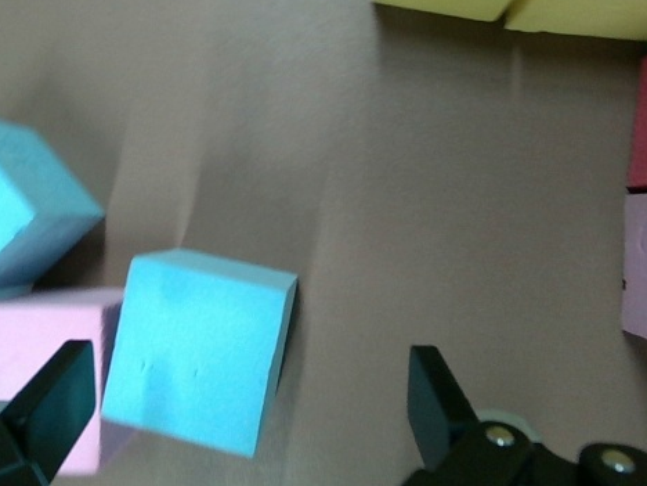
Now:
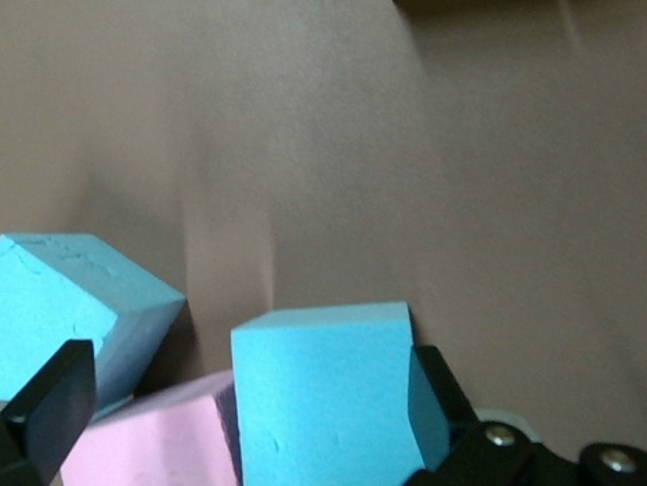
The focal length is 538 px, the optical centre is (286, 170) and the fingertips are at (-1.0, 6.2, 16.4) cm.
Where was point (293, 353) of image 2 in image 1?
[181, 292]
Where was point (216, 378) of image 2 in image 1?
[110, 293]
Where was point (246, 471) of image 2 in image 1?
[111, 377]
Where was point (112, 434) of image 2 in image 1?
[3, 316]
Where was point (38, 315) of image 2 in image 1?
out of view
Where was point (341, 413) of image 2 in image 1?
[206, 353]
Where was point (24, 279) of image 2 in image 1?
out of view
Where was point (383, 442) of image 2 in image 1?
[234, 386]
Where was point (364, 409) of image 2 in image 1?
[226, 355]
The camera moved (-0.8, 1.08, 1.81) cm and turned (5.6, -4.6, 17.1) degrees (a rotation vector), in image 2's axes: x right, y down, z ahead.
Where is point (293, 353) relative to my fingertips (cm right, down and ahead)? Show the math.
Match in image 1: (181, 292)
Lens distortion: small
Corrected for the turn = (181, 292) rotated by (-5.6, 4.6, -17.1) degrees = (271, 366)
Disparity in x = 271 - 293 = -22 px
Pixels from centre = 271 - 286 = -15 px
Depth = (focal length · move right - pixels from centre · move ahead) / disparity = (538 · (-0.8) - (-15) · 1.81) / (-22) = (-430.4 - (-27.15)) / (-22) = -403.25 / (-22) = 18.3 cm
Right of the camera = (x - centre x) · depth / focal length = (293 - 286) · 18.3 / 538 = 0.2 cm
Down from the camera = (y - centre y) · depth / focal length = (353 - 170) · 18.3 / 538 = 6.2 cm
Offset = (right, down, depth) - fingertips = (0.2, 6.2, 18.3) - (-1.0, 6.2, 16.4) = (1.2, 0.0, 1.9) cm
Between the fingers? no
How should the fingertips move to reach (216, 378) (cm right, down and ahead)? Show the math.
Match in image 1: (110, 293)
Lens distortion: small
Corrected for the turn = (110, 293) rotated by (-5.6, 4.6, -17.1) degrees = (203, 387)
Disparity in x = 203 - 216 = -13 px
Pixels from centre = 203 - 286 = -83 px
Depth = (focal length · move right - pixels from centre · move ahead) / disparity = (538 · (-0.8) - (-83) · 1.81) / (-13) = (-430.4 - (-150.23)) / (-13) = -280.17 / (-13) = 21.6 cm
Right of the camera = (x - centre x) · depth / focal length = (216 - 286) · 21.6 / 538 = -2.8 cm
Down from the camera = (y - centre y) · depth / focal length = (378 - 170) · 21.6 / 538 = 8.4 cm
Offset = (right, down, depth) - fingertips = (-2.8, 8.4, 21.6) - (-1.0, 6.2, 16.4) = (-1.8, 2.2, 5.2) cm
Between the fingers? no
